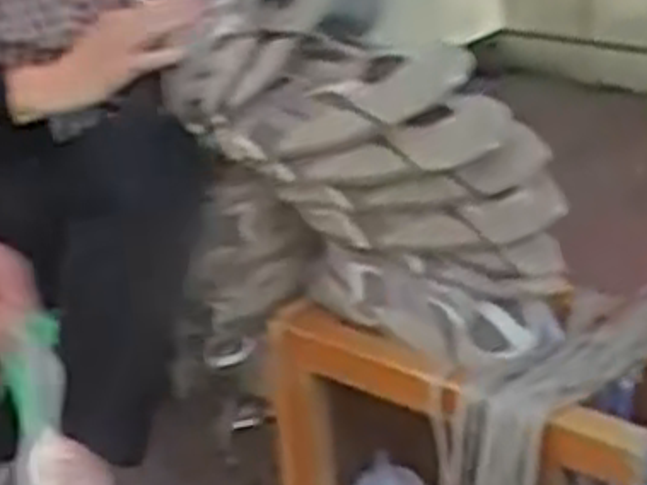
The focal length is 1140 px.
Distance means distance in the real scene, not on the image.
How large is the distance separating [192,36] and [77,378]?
0.511 m

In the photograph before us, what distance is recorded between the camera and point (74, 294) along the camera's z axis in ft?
4.018

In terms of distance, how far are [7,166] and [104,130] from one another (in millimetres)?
111

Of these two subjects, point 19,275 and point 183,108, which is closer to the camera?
point 19,275

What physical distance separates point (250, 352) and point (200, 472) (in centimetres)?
33.2

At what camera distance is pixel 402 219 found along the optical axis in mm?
975

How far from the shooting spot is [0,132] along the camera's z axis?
106.3 centimetres

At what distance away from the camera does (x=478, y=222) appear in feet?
3.221

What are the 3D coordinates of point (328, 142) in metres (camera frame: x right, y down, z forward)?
(0.005, -0.081, 0.940)

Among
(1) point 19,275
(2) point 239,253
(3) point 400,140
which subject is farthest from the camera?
(2) point 239,253

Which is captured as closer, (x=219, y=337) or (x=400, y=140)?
(x=400, y=140)

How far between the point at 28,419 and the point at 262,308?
40.0 cm

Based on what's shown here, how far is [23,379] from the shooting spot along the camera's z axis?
1.323 meters

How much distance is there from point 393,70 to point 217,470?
652 mm

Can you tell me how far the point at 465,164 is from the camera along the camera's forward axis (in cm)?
94.2

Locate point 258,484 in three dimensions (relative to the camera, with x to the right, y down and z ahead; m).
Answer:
(-0.079, 0.294, 1.372)

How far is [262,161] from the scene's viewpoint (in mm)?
974

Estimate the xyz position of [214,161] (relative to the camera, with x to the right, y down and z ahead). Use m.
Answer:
(-0.095, -0.070, 1.004)

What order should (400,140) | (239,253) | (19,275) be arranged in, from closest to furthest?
(19,275) < (400,140) < (239,253)

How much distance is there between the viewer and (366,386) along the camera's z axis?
97.1 centimetres

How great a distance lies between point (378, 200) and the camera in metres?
0.958

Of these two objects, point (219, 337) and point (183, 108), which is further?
point (219, 337)

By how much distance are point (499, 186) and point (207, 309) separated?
1.021 ft
